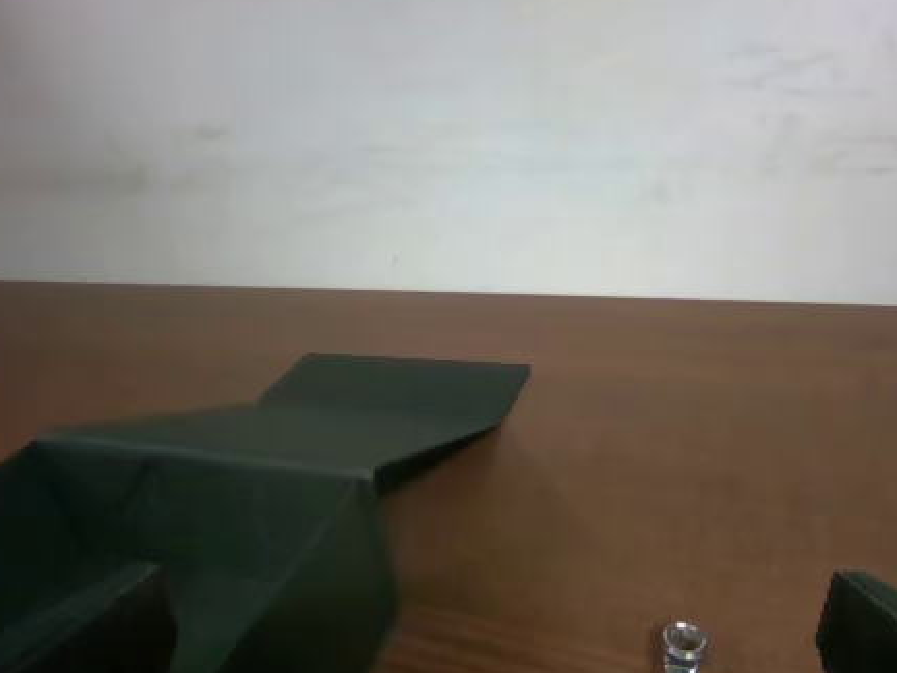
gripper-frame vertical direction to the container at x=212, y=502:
down
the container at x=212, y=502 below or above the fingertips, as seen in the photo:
above
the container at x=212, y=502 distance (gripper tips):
27 cm
